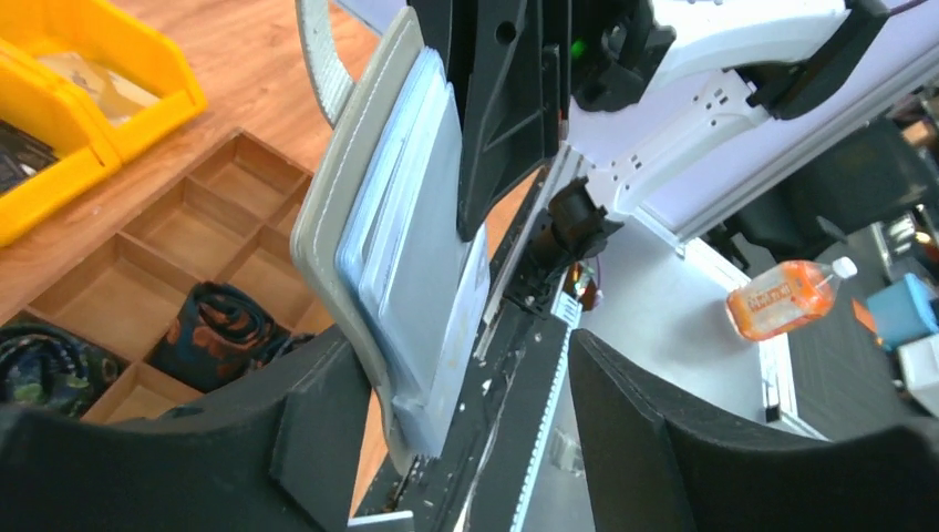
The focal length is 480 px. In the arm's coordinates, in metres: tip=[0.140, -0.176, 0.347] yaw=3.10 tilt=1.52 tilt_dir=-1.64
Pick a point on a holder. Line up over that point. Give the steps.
Holder: pixel (338, 211)
Going straight down, the gripper lands at: (449, 355)
Error right in the picture ~ -0.051 m
Error up in the picture ~ -0.002 m
Picture right, in the arm's axes = (cos(yaw), sin(yaw)) = (cos(3.10), sin(3.10)) = (-0.999, 0.042)
Picture up, in the arm's axes = (-sin(yaw), cos(yaw)) = (-0.042, -0.999)
Move = error right * picture right + error up * picture up = -0.051 * (-0.999, 0.042) + (-0.002) * (-0.042, -0.999) = (0.051, 0.000) m
New position = tip + move = (0.140, -0.176) + (0.051, 0.000) = (0.191, -0.176) m
Distance to move = sqrt(0.051**2 + 0.000**2) = 0.051 m
Lined up to begin with (within 0.02 m)? 0.051 >= 0.02, so no
